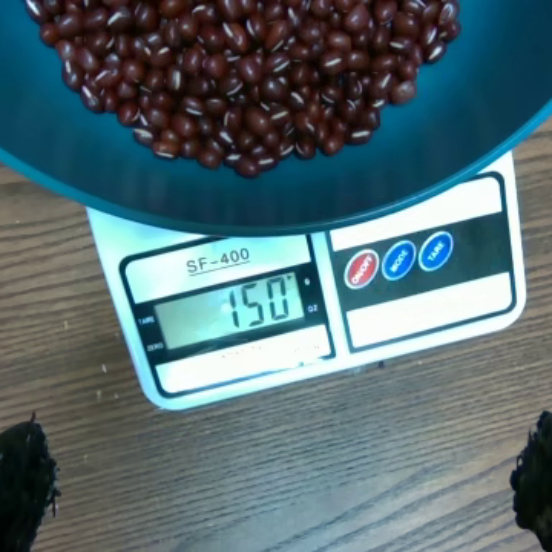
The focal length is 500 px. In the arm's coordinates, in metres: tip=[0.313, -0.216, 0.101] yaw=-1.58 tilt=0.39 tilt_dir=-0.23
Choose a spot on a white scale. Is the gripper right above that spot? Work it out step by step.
White scale: pixel (255, 313)
Where the gripper would land: (272, 347)
Error right in the picture ≈ -0.007 m
Error up in the picture ≈ 0.013 m
Picture right, in the arm's axes = (cos(yaw), sin(yaw)) = (cos(-1.58), sin(-1.58)) = (-0.009, -1.000)
Picture up, in the arm's axes = (-sin(yaw), cos(yaw)) = (1.000, -0.009)
Move = error right × picture right + error up × picture up = -0.007 × (-0.009, -1.000) + 0.013 × (1.000, -0.009) = (0.013, 0.007) m
Goal = tip + move = (0.313, -0.216) + (0.013, 0.007) = (0.326, -0.209) m
Distance to move = √(0.013² + 0.007²) = 0.015 m
Lined up (within 0.02 m)? 0.015 < 0.02, so yes
